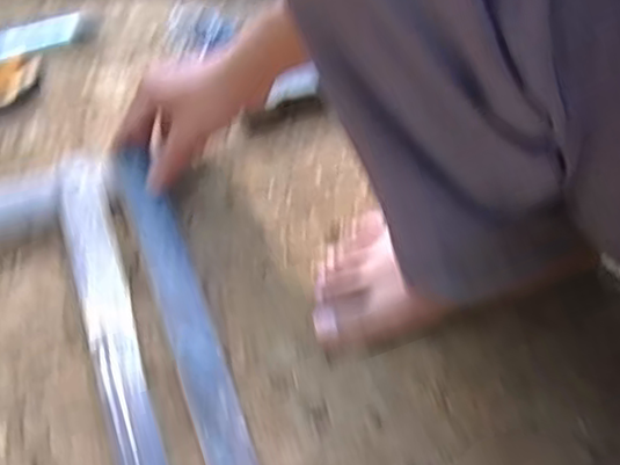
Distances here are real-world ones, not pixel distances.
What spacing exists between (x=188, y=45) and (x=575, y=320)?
1.599ft

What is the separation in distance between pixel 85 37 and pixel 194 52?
12.1 centimetres

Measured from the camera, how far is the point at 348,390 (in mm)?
561

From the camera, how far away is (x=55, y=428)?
0.553 meters

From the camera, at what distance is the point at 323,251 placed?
2.078 ft

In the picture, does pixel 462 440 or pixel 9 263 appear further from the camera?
pixel 9 263

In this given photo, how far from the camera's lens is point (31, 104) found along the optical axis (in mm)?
756

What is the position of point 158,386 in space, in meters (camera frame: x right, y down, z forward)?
(-0.110, 0.112, 0.566)

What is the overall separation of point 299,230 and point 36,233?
221 mm

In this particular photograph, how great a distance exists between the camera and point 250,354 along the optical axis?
0.586m

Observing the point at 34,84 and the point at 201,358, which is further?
the point at 34,84

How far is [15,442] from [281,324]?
8.07 inches

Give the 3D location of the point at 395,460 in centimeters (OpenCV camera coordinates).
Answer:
(5.9, 15.6, 53.2)

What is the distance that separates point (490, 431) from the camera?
0.543 metres

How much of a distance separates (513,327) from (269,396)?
0.196 metres

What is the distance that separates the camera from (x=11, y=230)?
65.9 cm

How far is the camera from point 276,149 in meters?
0.721

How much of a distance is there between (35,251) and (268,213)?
0.641 feet

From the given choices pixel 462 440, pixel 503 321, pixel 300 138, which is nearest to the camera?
pixel 462 440

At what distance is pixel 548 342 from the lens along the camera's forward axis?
0.594 meters

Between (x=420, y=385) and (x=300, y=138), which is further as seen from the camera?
(x=300, y=138)

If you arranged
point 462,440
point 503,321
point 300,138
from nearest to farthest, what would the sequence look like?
point 462,440, point 503,321, point 300,138

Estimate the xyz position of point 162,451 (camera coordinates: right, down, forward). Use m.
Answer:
(-0.101, 0.151, 0.538)
